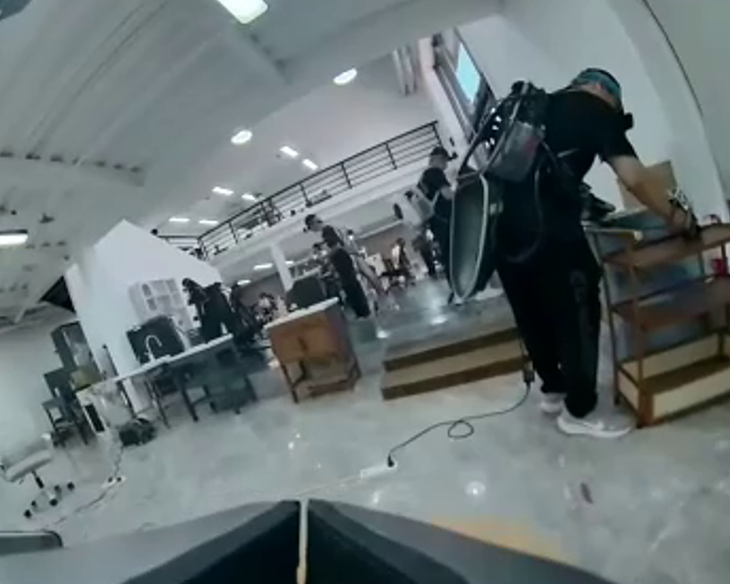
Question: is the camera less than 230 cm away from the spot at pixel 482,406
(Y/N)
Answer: Y

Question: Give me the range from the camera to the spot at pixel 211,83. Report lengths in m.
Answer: Roughly 2.31 m

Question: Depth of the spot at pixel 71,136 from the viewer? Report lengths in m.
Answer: Roughly 1.87 m

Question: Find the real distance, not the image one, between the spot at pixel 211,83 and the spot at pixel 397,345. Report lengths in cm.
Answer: Roughly 272 cm

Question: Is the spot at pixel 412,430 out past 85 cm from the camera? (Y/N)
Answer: Y

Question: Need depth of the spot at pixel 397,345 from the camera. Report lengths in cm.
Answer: Roughly 274 cm

